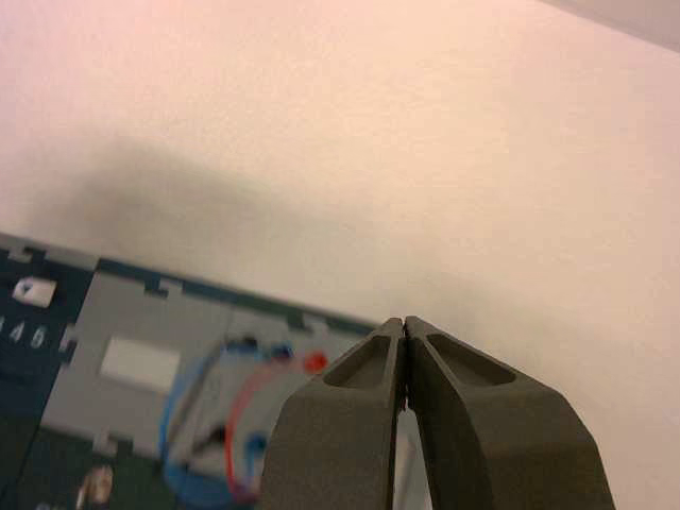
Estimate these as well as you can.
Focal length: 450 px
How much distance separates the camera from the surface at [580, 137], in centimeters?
38.8 cm.
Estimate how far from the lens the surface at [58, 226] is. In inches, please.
17.2 in.
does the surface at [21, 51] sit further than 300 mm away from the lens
Yes.
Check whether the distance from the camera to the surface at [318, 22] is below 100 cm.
Yes.
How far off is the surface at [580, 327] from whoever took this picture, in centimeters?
34.9 cm.
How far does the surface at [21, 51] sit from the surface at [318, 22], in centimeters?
31.0 cm.
